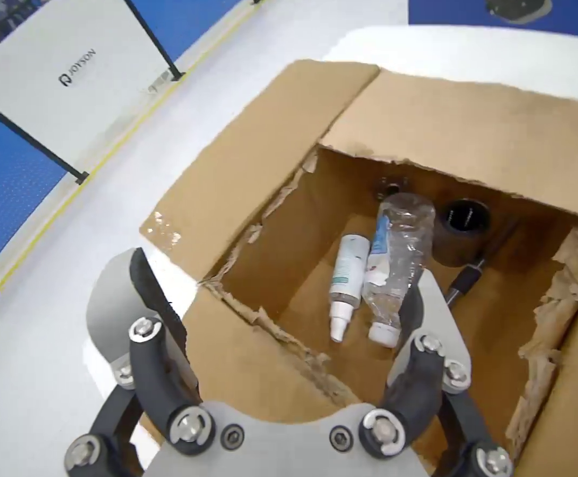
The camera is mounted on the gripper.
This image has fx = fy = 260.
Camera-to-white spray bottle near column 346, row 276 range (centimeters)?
around 32.6 centimeters
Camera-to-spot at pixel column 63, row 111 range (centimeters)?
around 205.1 centimeters
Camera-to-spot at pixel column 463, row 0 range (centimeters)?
around 72.8 centimeters
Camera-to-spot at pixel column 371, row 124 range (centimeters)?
around 25.9 centimeters
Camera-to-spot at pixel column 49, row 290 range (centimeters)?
around 166.5 centimeters
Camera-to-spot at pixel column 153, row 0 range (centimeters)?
around 229.3 centimeters
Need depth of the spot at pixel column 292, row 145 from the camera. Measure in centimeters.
around 27.1 centimeters
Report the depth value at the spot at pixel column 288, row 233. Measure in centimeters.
around 28.8 centimeters
